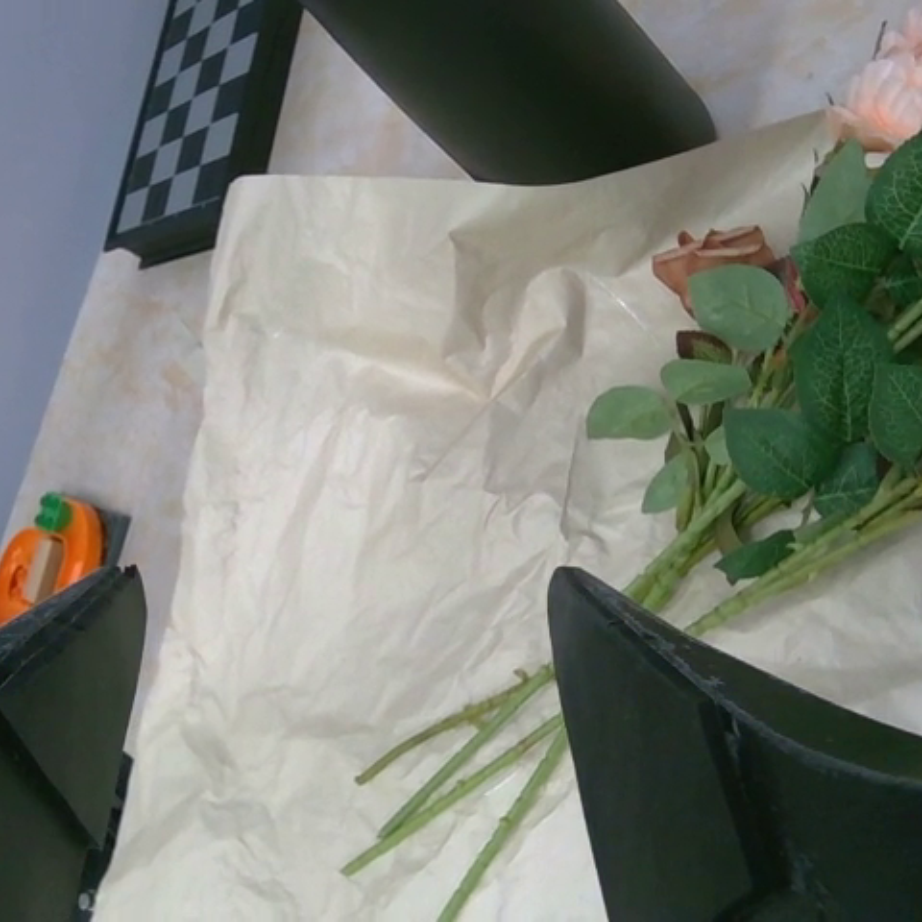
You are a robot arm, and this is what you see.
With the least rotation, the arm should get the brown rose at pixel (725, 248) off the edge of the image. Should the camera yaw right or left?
Left
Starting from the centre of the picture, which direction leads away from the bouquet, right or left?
Left
